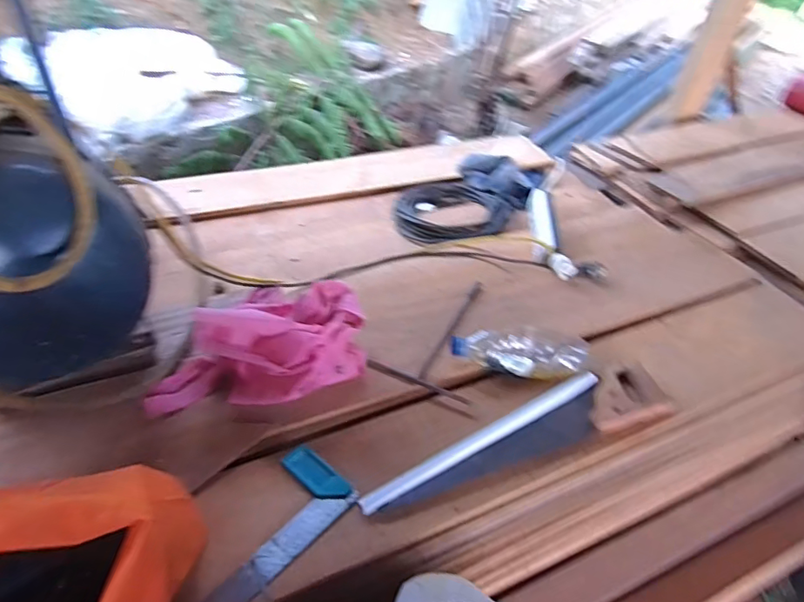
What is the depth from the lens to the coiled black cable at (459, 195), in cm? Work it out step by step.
Edges: (393, 221), (513, 204)
Actual size across the line of sight ≈ 30.6 cm
Size in the image = √((513 - 393)² + (221 - 204)²) = 121 px
Focal length ≈ 520 px
Depth = focal length · actual size / size in the image = 520 · 30.6 / 121 = 131.5 cm
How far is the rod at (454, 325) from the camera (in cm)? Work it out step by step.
Edges: (481, 282), (420, 379)
Actual size across the line of sight ≈ 20.0 cm
Size in the image = √((481 - 420)² + (379 - 282)²) = 115 px
Depth = focal length · actual size / size in the image = 520 · 20.0 / 115 = 90.4 cm
